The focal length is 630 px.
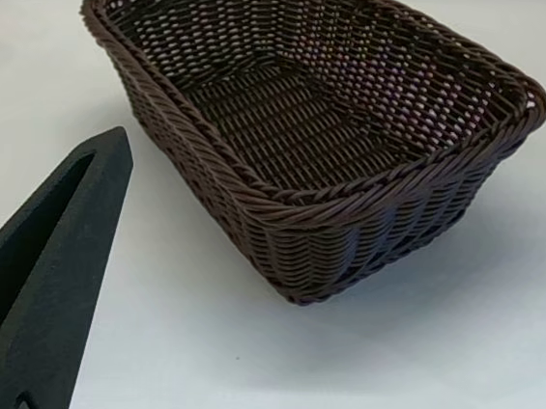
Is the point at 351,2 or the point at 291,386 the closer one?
the point at 291,386

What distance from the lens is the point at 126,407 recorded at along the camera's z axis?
305 millimetres

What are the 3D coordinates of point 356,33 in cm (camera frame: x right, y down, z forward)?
(6.2, -12.8, 45.6)

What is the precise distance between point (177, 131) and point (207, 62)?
0.223m

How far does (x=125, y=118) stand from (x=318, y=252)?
252 mm

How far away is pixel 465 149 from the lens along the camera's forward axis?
30.3 centimetres

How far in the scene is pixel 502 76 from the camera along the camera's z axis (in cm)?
35.9

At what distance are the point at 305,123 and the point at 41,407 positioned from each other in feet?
1.281

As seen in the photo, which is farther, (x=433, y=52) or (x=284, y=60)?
(x=284, y=60)

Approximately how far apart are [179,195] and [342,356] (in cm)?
16.1

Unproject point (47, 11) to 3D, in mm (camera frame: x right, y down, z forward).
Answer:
(-231, -201, 648)

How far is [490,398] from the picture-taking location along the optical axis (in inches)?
11.59

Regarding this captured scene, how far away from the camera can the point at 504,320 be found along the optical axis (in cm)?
32.7

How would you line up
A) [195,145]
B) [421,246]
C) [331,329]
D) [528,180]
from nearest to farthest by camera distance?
[195,145] → [331,329] → [421,246] → [528,180]

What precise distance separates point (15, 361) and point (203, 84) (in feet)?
1.474

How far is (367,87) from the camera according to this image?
0.457 metres

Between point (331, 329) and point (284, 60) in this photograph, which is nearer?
point (331, 329)

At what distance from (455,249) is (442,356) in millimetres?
77

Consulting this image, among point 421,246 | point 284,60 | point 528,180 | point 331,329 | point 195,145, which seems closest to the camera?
point 195,145

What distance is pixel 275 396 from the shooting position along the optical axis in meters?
0.303

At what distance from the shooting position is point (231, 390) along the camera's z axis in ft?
1.010

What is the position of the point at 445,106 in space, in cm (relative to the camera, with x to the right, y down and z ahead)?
(11.3, -6.4, 39.9)

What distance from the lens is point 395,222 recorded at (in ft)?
1.037
